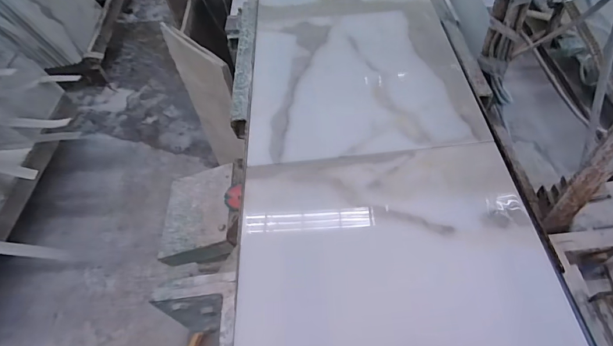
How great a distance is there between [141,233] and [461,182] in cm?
130.9

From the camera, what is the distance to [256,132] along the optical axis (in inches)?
28.20

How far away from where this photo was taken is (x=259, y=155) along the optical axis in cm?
68.3

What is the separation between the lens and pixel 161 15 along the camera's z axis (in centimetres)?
225.4

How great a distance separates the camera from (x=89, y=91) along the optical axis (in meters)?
1.980

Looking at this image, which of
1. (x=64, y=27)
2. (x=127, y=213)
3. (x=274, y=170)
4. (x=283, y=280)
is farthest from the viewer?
(x=64, y=27)

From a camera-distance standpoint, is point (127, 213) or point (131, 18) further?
point (131, 18)

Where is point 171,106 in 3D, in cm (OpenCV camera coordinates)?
(-65.9, -33.4, 191.4)

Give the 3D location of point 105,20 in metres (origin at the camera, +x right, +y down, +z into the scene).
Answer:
(-1.104, -0.854, 2.161)

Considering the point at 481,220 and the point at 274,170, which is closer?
the point at 481,220

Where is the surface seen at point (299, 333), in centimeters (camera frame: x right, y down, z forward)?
(-0.6, 21.4, 50.9)

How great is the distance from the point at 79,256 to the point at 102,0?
4.928 feet

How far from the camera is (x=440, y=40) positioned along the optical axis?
82.2 cm

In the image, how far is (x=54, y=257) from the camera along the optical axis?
1.412 m

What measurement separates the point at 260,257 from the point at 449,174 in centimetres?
34.1

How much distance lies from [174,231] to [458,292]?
82.3 centimetres

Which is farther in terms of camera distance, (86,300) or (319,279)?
(86,300)

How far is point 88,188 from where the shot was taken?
1677 millimetres

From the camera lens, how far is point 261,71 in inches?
32.55

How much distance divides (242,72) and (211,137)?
62.6 centimetres

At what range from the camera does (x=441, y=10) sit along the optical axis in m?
0.900

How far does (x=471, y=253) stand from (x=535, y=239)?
0.332 feet

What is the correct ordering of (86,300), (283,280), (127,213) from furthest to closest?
(127,213), (86,300), (283,280)
